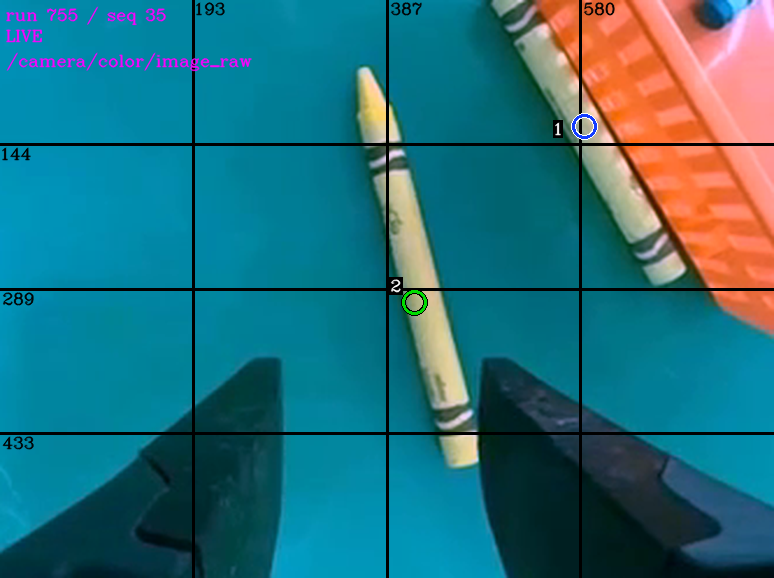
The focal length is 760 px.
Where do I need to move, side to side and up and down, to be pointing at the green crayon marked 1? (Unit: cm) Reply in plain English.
The offset is 4.9 cm to the right and 2.7 cm up.

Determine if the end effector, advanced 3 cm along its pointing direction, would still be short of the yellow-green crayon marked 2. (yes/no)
yes

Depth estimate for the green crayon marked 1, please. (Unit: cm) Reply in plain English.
Roughly 17.1 cm.

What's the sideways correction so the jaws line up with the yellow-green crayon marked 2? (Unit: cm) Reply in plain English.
My estimate is 1.0 cm to the right.

